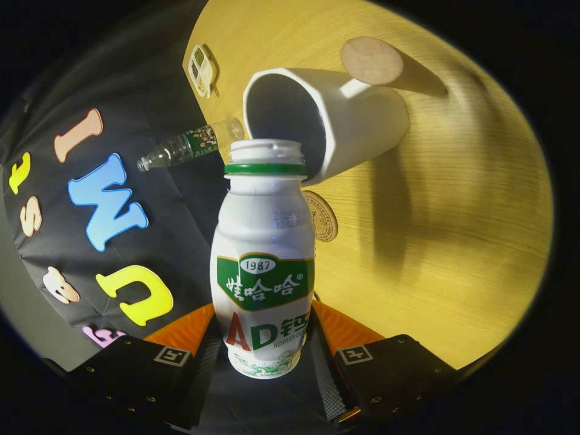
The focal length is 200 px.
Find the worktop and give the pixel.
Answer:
(449,242)

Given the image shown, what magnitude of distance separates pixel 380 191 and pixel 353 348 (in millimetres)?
164

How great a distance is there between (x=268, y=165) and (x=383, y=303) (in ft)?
0.967

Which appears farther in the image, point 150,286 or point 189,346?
point 150,286

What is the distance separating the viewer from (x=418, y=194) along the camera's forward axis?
0.147 meters

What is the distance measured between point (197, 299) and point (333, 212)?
685 millimetres

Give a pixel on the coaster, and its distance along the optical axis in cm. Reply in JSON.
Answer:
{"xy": [322, 216], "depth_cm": 28.6}

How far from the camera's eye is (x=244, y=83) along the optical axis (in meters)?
0.248

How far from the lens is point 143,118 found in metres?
0.484

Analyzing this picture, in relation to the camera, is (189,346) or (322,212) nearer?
(189,346)

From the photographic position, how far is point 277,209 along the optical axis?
0.265 feet

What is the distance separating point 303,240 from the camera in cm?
8.8

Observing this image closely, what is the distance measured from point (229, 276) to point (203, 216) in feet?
2.098

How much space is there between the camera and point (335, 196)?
24.3 cm

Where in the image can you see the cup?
(325, 124)

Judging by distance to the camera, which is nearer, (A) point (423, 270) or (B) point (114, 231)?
(A) point (423, 270)

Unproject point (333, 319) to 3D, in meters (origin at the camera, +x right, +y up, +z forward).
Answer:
(0.029, -0.073, 0.106)

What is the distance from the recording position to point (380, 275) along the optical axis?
23.5 centimetres

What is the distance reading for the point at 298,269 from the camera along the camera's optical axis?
0.086m

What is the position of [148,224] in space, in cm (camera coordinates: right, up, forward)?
(-48.8, -2.7, 54.9)
